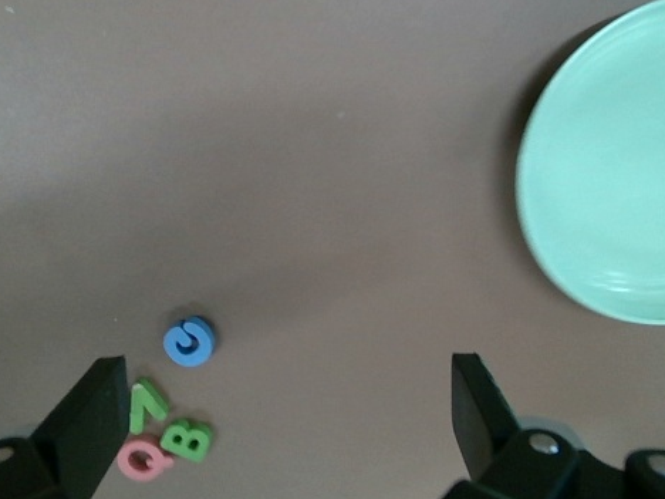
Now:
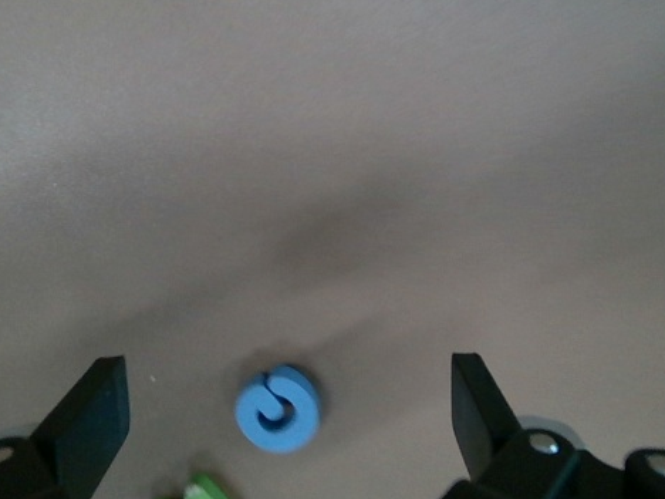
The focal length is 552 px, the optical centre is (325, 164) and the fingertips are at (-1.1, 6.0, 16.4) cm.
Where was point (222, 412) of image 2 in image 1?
[156, 341]
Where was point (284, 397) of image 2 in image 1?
[193, 335]
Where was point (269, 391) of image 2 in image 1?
[183, 331]
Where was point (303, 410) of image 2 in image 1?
[203, 343]
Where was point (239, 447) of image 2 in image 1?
[166, 362]
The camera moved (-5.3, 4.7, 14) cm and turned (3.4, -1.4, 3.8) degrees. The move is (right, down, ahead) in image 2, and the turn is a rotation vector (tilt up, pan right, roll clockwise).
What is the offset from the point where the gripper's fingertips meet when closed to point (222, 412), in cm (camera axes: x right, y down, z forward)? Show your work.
In image 1: (156, 341)
Lens distortion: small
Without the rotation = (156, 341) rotated by (-3.4, 1.4, -3.8) degrees = (180, 387)
Disparity in x = 180 - 222 = -42 px
Pixels from centre = 180 - 325 = -145 px
Depth = (focal length * move right - pixels from centre * move ahead) / disparity = (552 * (-5.3) - (-145) * 14) / (-42) = (-2925.6 - (-2030)) / (-42) = -895.6 / (-42) = 21.3 cm
Right of the camera = (x - centre x) * depth / focal length = (222 - 325) * 21.3 / 552 = -4.0 cm
Down from the camera = (y - centre y) * depth / focal length = (412 - 164) * 21.3 / 552 = 9.6 cm
From the fingertips = (right, down, depth) - fingertips = (-4.0, 9.6, 21.3) - (-1.1, 6.0, 16.4) = (-2.9, 3.6, 4.9) cm
Would the fingertips close on that exact spot? no
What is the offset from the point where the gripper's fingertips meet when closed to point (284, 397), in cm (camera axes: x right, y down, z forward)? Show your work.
In image 1: (193, 335)
Lens distortion: small
Without the rotation = (193, 335) rotated by (-3.4, 1.4, -3.8) degrees = (217, 379)
Disparity in x = 217 - 284 = -67 px
Pixels from centre = 217 - 325 = -108 px
Depth = (focal length * move right - pixels from centre * move ahead) / disparity = (552 * (-5.3) - (-108) * 14) / (-67) = (-2925.6 - (-1512)) / (-67) = -1413.6 / (-67) = 21.1 cm
Right of the camera = (x - centre x) * depth / focal length = (284 - 325) * 21.1 / 552 = -1.6 cm
Down from the camera = (y - centre y) * depth / focal length = (397 - 164) * 21.1 / 552 = 8.9 cm
From the fingertips = (right, down, depth) - fingertips = (-1.6, 8.9, 21.1) - (-1.1, 6.0, 16.4) = (-0.5, 2.9, 4.7) cm
Would the fingertips close on that exact spot? no
